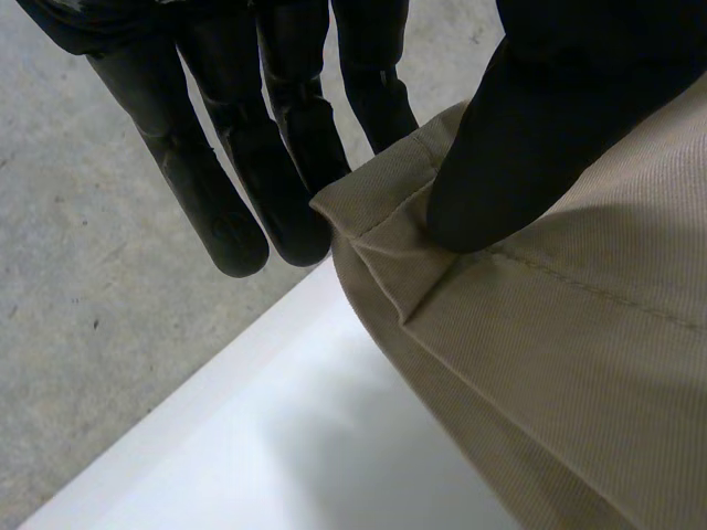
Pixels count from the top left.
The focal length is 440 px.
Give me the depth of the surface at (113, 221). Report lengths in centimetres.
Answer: 42.1 centimetres
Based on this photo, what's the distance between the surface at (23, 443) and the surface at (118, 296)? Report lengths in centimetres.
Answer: 14.9 centimetres
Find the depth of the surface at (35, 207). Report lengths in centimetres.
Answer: 39.4 centimetres
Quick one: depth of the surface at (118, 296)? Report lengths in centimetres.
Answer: 42.1 centimetres
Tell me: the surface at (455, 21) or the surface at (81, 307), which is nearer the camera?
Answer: the surface at (81, 307)
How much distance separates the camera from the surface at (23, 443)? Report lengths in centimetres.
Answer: 38.3 centimetres
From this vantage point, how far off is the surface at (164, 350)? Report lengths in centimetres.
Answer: 43.6 centimetres
